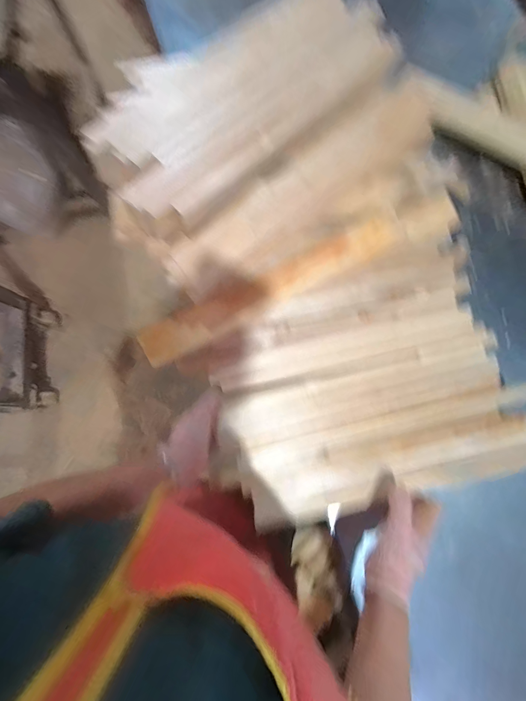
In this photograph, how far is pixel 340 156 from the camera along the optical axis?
0.525 meters

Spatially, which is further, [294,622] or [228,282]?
[228,282]

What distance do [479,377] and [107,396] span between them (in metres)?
1.349

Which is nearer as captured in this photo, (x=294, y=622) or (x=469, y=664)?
(x=294, y=622)

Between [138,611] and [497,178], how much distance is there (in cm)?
98.0

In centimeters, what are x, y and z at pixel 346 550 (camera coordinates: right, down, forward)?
(16.2, 38.7, 60.7)

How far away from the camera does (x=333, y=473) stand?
0.515 meters

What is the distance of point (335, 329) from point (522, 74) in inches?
30.47

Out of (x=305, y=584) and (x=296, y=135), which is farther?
(x=305, y=584)

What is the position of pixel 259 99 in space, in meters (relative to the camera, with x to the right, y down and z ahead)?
(-0.006, -0.391, 0.489)

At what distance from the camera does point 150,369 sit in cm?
133.7

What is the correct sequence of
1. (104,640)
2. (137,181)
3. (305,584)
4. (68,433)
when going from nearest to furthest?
(104,640) < (137,181) < (305,584) < (68,433)

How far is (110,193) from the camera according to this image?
51.3 centimetres

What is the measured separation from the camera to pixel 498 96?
740 mm

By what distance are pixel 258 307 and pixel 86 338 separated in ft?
3.953

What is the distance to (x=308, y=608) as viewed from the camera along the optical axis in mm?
1117

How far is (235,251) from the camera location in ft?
1.626

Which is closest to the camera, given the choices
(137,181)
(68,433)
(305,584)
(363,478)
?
(137,181)

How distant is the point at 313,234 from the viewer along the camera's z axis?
531mm

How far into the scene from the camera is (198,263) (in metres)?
0.490

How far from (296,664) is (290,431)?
0.305 meters

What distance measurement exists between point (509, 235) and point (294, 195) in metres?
0.527

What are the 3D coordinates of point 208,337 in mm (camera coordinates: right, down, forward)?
(-93, -22, 537)
